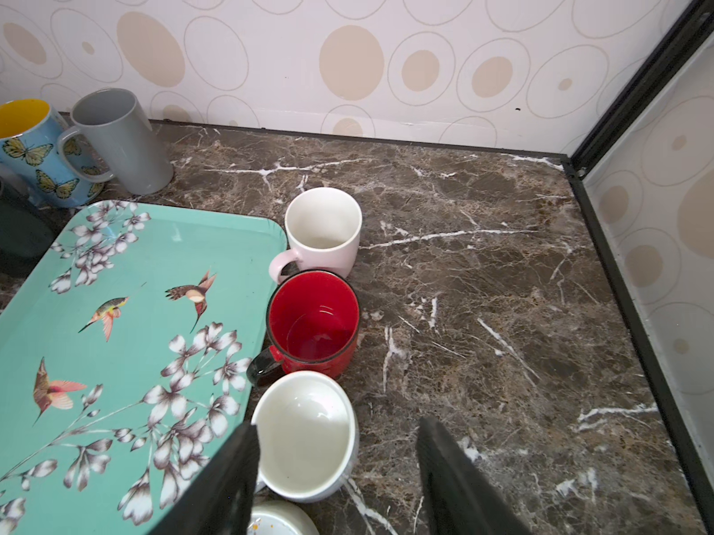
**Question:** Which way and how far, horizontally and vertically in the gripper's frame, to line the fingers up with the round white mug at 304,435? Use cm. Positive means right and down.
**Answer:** [-3, 13]

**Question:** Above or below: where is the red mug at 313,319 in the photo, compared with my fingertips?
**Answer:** Above

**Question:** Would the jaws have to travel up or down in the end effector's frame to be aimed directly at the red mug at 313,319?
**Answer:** down

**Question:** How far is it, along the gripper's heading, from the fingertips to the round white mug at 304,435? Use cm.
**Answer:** 9

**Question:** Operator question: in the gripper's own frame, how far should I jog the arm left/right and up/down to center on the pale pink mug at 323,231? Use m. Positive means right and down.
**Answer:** [-0.02, 0.04]

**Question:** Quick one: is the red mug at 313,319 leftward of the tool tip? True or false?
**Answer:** True

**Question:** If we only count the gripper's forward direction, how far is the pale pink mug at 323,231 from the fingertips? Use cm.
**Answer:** 27

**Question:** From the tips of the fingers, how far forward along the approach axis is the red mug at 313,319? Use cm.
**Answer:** 22

